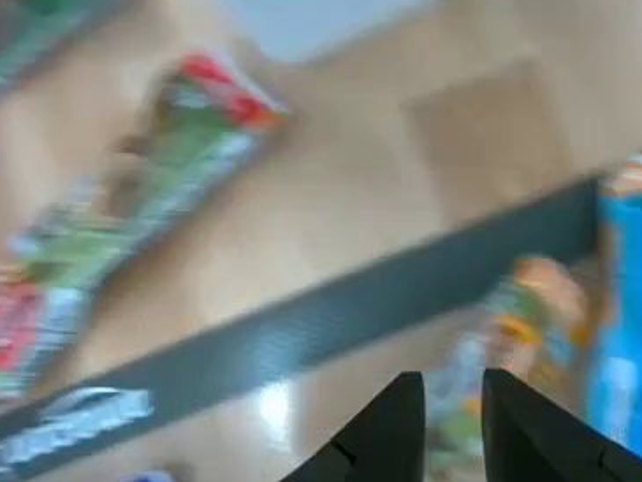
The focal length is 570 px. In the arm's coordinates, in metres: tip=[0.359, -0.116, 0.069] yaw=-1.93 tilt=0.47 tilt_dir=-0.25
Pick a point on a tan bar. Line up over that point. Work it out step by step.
Tan bar: at (525, 329)
Where the gripper would land: (452, 386)
Error right in the picture ≈ 0.021 m
Error up in the picture ≈ 0.016 m
Picture right, in the arm's axes = (cos(yaw), sin(yaw)) = (cos(-1.93), sin(-1.93)) = (-0.352, -0.936)
Picture up, in the arm's axes = (-sin(yaw), cos(yaw)) = (0.936, -0.352)
Move = error right · picture right + error up · picture up = 0.021 · (-0.352, -0.936) + 0.016 · (0.936, -0.352) = (0.008, -0.025) m
New position = tip + move = (0.359, -0.116) + (0.008, -0.025) = (0.367, -0.141) m
Length of the move = √(0.008² + (-0.025)²) = 0.026 m
Already lined up (within 0.02 m)? 0.026 ≥ 0.02, so no
